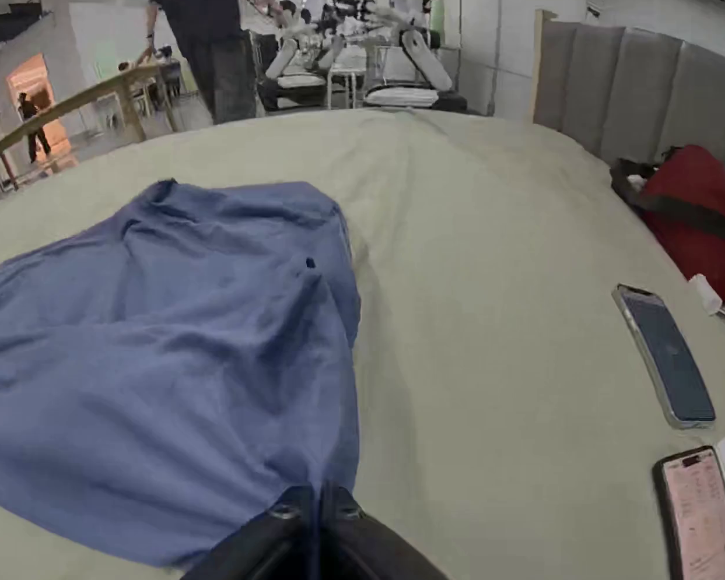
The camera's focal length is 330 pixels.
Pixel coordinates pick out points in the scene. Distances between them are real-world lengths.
how far point (406, 309) from point (609, 280)
About 22.0cm.

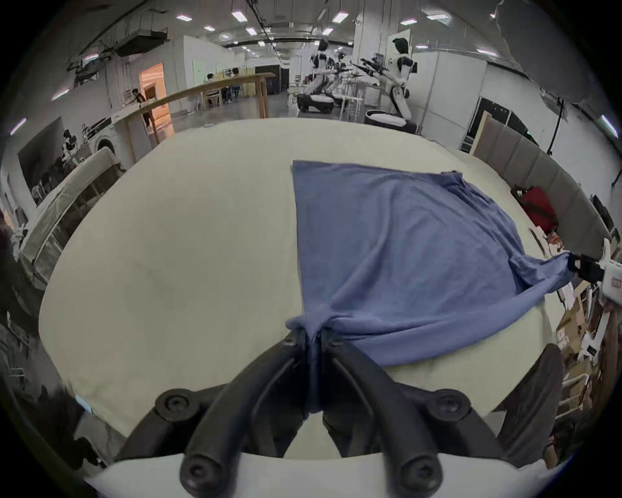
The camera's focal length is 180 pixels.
how far point (166, 152) from point (208, 360)
About 85.4cm.

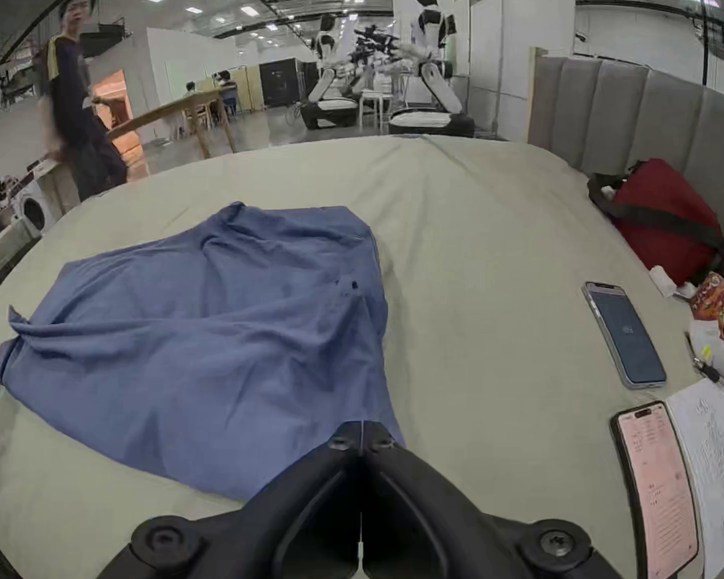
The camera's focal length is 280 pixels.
how far point (591, 255) from point (454, 177)
About 31.0cm.

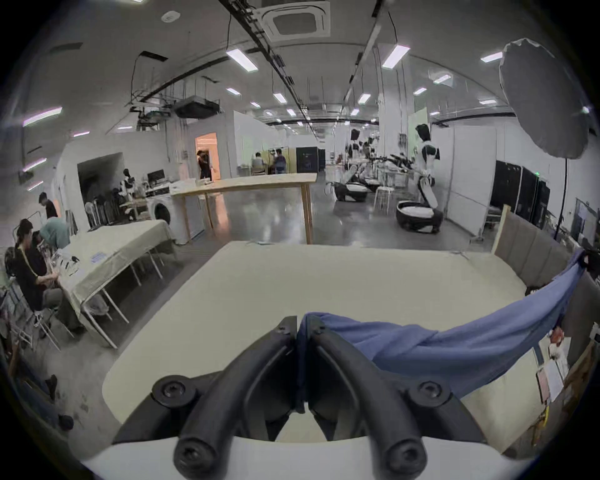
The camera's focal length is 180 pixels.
how far point (270, 231) from point (192, 298)
About 189.7cm.

